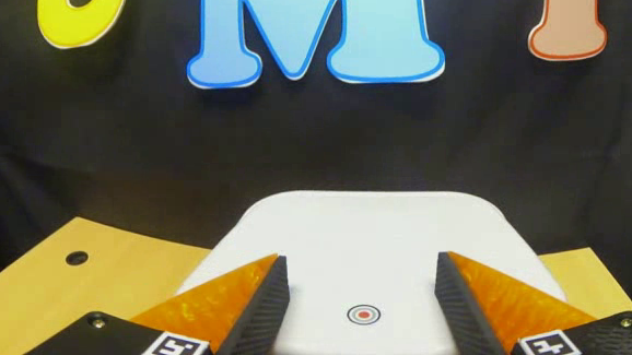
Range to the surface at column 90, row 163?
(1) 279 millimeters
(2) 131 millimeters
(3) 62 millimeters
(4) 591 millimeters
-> 4
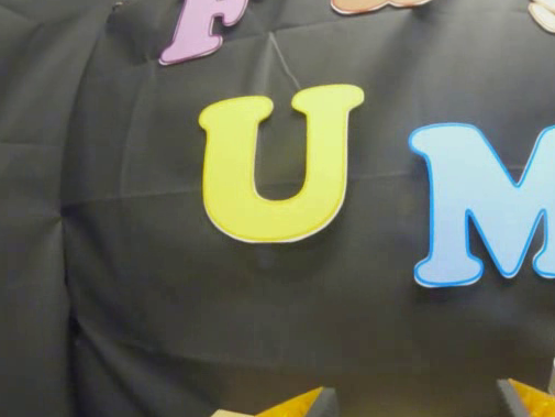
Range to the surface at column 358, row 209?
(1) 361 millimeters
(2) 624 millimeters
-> 2
